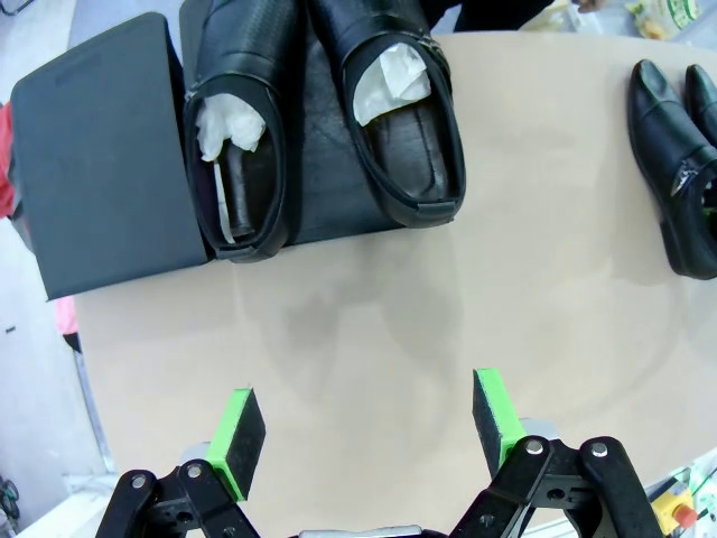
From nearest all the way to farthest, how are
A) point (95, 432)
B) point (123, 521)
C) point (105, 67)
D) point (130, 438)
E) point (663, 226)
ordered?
point (123, 521) → point (105, 67) → point (663, 226) → point (130, 438) → point (95, 432)

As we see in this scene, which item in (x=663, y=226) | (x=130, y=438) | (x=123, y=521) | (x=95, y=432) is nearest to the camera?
(x=123, y=521)

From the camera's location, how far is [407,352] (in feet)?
1.336

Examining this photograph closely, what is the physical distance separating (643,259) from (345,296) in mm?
349

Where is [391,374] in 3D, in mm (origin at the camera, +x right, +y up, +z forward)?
(32, -101, 408)

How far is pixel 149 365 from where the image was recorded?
1.366ft

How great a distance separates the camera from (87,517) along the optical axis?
119.0 centimetres

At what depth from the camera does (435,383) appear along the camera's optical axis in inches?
16.01

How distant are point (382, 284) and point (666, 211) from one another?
1.117 feet

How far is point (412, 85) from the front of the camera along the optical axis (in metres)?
0.258

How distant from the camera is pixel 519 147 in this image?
399mm

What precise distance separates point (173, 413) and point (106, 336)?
12.2 cm

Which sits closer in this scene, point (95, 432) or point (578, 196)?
point (578, 196)

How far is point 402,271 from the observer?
406 millimetres

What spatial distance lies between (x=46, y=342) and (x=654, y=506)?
2.149 metres

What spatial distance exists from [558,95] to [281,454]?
510 mm

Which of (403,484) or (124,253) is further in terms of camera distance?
(403,484)

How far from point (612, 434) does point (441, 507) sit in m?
0.224

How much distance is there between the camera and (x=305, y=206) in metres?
0.341

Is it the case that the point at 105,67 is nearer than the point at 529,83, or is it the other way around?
the point at 105,67

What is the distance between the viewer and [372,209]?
340 mm

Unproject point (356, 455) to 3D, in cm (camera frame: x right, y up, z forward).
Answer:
(-0.4, -19.4, 41.1)

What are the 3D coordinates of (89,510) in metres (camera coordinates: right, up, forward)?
(-1.161, -1.002, 1.245)
